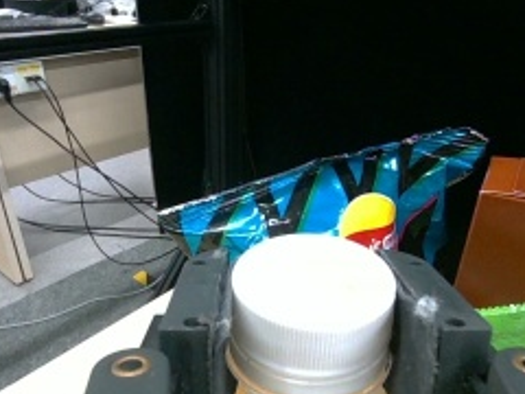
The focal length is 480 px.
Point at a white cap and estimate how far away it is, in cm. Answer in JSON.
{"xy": [292, 360], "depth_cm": 7.2}
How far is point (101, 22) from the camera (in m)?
1.454
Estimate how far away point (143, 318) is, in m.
0.433
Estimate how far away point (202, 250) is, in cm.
20.0
